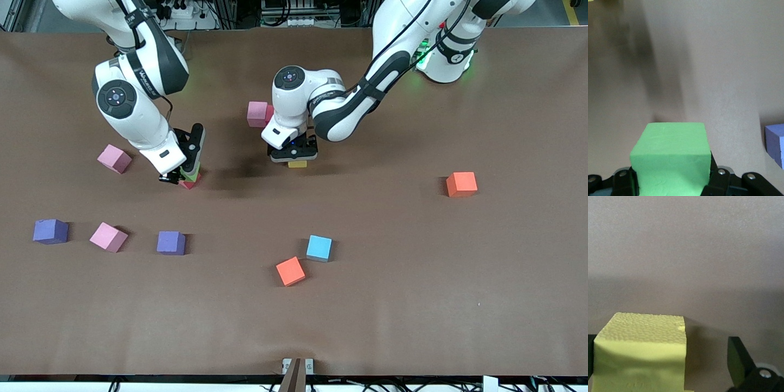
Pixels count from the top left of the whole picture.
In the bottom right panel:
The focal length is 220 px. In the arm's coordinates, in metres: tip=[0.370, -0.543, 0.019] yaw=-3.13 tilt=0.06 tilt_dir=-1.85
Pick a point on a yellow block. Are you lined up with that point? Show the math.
Yellow block: at (642, 355)
Where the gripper would land: (663, 347)
Error right in the image ≈ -0.011 m
Error up in the image ≈ 0.008 m (measured in the arm's xy plane; from this camera angle, the point appears below the landing spot)
Image right, in the arm's axes = (cos(yaw), sin(yaw)) = (cos(-3.13), sin(-3.13)) = (-1.000, -0.012)
Image up, in the arm's axes = (-sin(yaw), cos(yaw)) = (0.012, -1.000)
Move = error right * image right + error up * image up = -0.011 * (-1.000, -0.012) + 0.008 * (0.012, -1.000) = (0.011, -0.008) m
Target = tip + move = (0.370, -0.543) + (0.011, -0.008) = (0.381, -0.551) m
Distance to move = sqrt(0.011^2 + (-0.008)^2) = 0.014 m
Lined up (within 0.02 m)? 0.014 < 0.02, so yes
